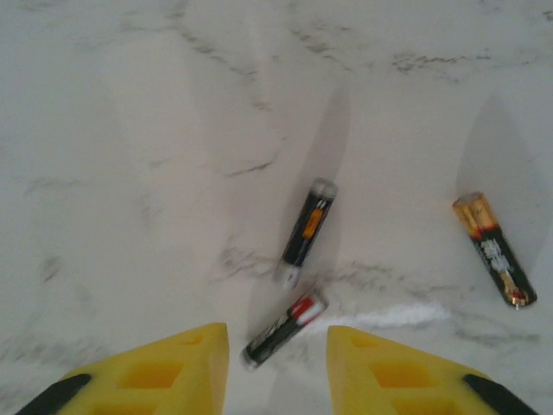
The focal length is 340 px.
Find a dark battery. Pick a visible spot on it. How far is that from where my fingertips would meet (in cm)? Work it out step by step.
Where the fingertips would meet: pixel (278, 341), depth ≈ 9.3 cm
Dark battery: pixel (312, 304), depth ≈ 12.7 cm
Ahead = object depth − fingertip depth = 12.7 − 9.3 = 3.4 cm
Right of the fingertips ≈ 1.3 cm
Down from the fingertips ≈ -0.1 cm
Distance = √(ahead² + right² + down²) = √(3.4² + 1.3² + (-0.1)²) = 3.6 cm
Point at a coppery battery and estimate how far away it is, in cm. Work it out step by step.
Location: (473, 209)
Edge pixels: (465, 195), (526, 305)
Size in the image = √((526 − 465)² + (305 − 195)²) = 126 px
Physical size ≈ 4.3 cm
Depth = focal length × physical size ÷ size in the image = 340 × 4.3 ÷ 126 = 11.6 cm
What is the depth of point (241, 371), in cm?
15.0
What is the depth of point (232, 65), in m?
0.12
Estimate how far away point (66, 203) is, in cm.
14.4
